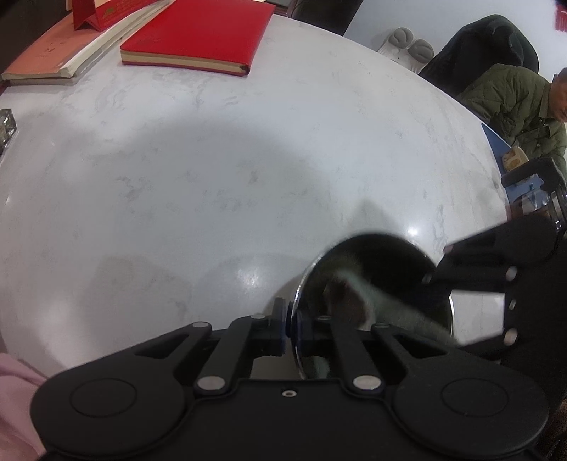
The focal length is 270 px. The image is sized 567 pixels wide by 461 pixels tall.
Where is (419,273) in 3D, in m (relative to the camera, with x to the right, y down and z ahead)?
(0.092, 0.020, 0.173)

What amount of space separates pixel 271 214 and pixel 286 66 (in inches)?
8.84

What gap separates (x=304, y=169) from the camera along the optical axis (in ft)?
0.799

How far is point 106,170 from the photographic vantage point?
185 millimetres

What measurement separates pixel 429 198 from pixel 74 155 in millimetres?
392

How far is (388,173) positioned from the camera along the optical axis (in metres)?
0.278

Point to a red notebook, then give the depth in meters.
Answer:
(195,35), 0.241 meters

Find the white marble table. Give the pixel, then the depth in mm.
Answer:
(213, 160), 219 mm

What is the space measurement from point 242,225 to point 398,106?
0.308 m

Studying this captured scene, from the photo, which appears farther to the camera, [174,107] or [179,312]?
[174,107]

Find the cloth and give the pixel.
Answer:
(386, 301)

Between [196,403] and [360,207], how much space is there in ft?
0.750

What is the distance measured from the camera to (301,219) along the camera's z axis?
0.226 meters

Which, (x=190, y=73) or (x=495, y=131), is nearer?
(x=190, y=73)

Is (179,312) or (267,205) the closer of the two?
(179,312)

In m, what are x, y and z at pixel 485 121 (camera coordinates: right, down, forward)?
(0.683, -0.436, 0.663)

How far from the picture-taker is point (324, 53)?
1.089 feet

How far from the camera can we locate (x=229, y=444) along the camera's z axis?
4.0 cm

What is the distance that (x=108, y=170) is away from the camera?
18.6cm

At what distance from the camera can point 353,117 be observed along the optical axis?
0.293m
